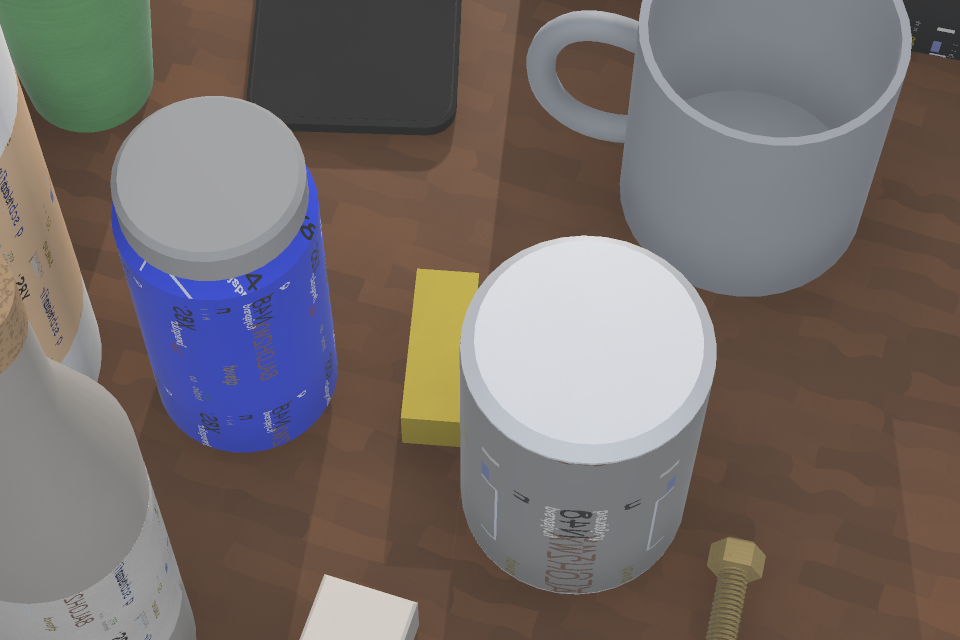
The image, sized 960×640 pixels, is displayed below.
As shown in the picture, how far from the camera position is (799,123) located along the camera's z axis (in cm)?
77.5

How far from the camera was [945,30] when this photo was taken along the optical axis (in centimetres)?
77.9

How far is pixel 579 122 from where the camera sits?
74.7 cm

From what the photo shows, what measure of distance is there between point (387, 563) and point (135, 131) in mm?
170

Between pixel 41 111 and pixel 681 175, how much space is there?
0.239 meters

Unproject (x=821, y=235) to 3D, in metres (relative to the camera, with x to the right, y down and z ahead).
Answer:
(0.115, -0.028, 0.720)

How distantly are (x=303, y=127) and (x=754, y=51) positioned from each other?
16.4 centimetres

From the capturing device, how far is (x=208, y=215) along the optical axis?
608mm

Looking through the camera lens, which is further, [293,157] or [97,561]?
[293,157]

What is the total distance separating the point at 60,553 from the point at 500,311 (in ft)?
0.481

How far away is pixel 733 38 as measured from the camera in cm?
75.3

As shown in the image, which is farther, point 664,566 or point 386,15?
point 386,15

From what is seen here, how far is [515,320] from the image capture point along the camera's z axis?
2.021ft

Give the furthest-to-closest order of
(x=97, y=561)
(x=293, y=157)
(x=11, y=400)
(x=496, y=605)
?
(x=496, y=605) > (x=293, y=157) > (x=97, y=561) > (x=11, y=400)

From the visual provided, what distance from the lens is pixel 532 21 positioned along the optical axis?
0.801 meters

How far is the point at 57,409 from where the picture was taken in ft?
1.731

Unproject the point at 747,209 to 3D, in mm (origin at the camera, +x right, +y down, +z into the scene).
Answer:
(87, -36, 695)
